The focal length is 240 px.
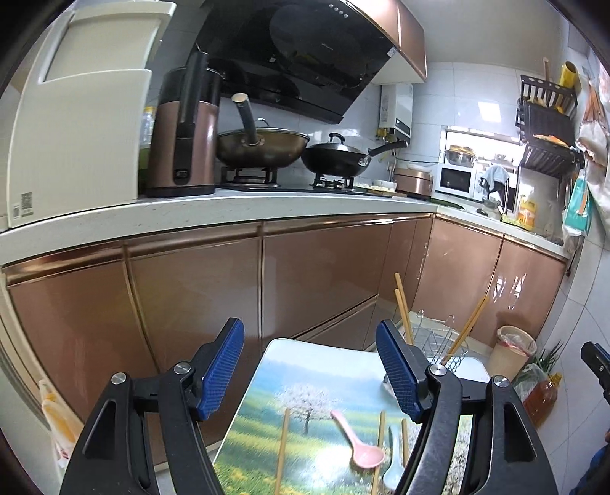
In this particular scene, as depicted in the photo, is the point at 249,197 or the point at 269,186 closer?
the point at 249,197

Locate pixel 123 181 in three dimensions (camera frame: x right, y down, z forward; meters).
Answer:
(-0.267, -0.113, 0.245)

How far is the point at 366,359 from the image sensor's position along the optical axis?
51.3 cm

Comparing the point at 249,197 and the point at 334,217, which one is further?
the point at 334,217

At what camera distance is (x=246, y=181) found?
2.234 feet

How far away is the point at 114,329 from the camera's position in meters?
0.276

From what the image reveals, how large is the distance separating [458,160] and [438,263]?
91.2cm

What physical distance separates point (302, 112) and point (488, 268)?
50.17 inches

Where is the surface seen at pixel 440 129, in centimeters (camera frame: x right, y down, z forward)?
(106.1, -105.1, 146.2)

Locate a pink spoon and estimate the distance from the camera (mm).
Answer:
(358,441), 297 mm

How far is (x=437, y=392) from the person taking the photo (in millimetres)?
63

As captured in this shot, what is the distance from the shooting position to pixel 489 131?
1.189 m

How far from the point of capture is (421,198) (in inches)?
59.09

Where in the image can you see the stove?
(252, 184)

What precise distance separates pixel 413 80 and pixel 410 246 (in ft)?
3.656

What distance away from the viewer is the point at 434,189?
1621 millimetres

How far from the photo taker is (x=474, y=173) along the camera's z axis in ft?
4.353

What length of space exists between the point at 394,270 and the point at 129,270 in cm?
95.5
